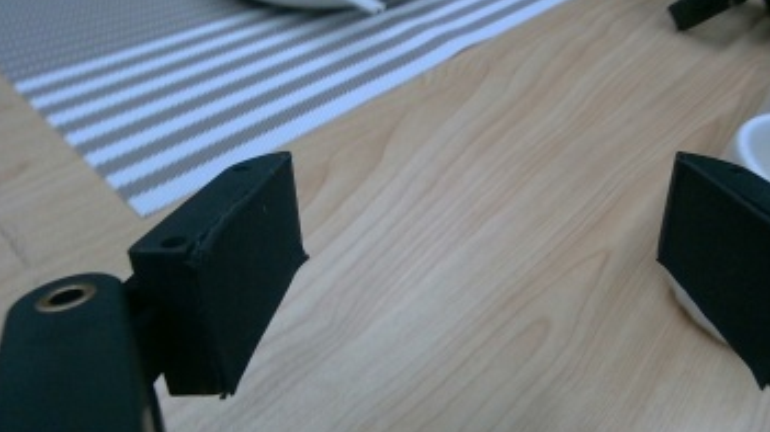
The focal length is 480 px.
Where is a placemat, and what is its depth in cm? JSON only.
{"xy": [178, 75], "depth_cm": 28.5}
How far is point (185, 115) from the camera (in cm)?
25.7
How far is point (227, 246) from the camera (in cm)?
7.3
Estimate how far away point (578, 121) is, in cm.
28.0
